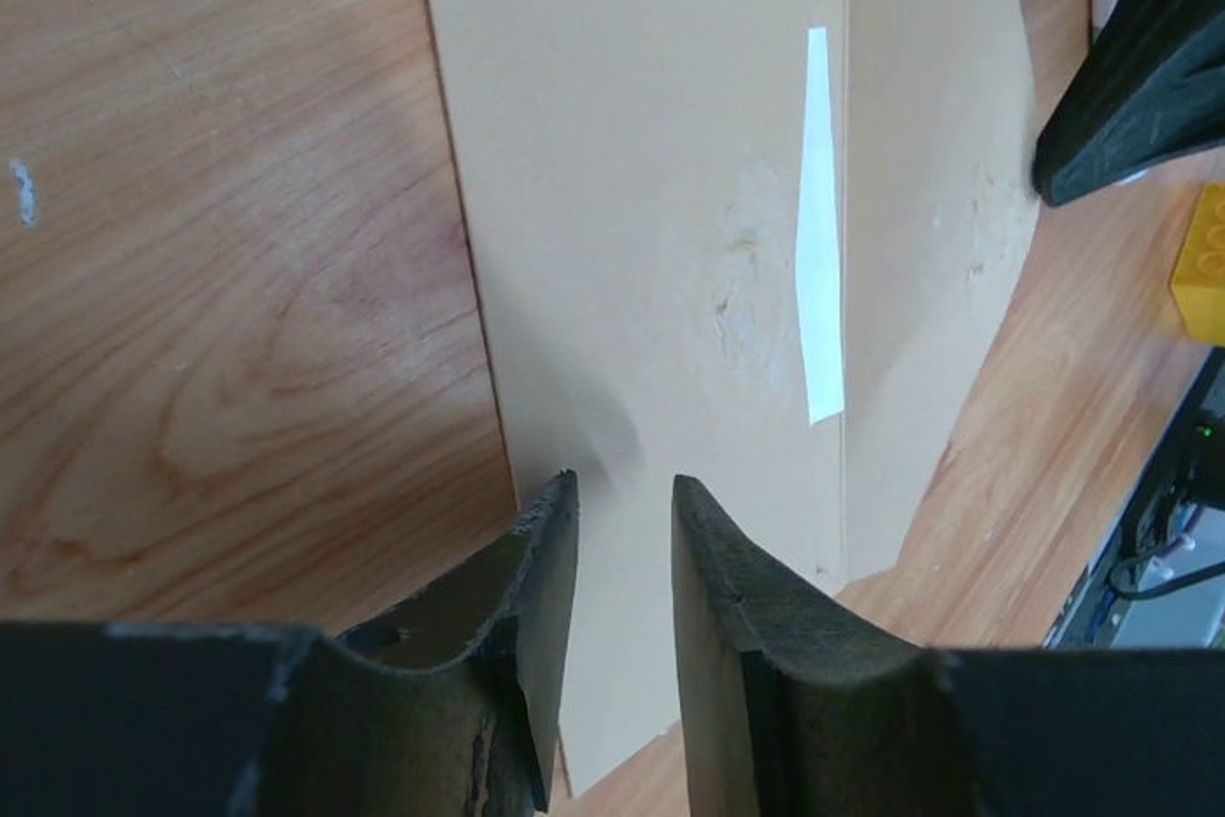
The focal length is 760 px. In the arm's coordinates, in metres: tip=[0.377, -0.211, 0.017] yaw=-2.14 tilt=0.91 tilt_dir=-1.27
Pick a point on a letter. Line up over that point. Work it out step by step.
Letter: at (821, 239)
Spot straight below the gripper: (589, 478)
Offset right in the image ≈ 0.072 m
Offset up in the image ≈ 0.049 m
Image right, in the arm's axes = (cos(yaw), sin(yaw)) = (cos(-2.14), sin(-2.14)) = (-0.539, -0.842)
Image up, in the arm's axes = (-sin(yaw), cos(yaw)) = (0.842, -0.539)
Move = offset right * image right + offset up * image up = 0.072 * (-0.539, -0.842) + 0.049 * (0.842, -0.539) = (0.002, -0.087) m
New position = tip + move = (0.377, -0.211) + (0.002, -0.087) = (0.379, -0.298) m
Length of the move = sqrt(0.002^2 + (-0.087)^2) = 0.087 m
Lined up before the move (within 0.02 m)? 0.087 >= 0.02, so no
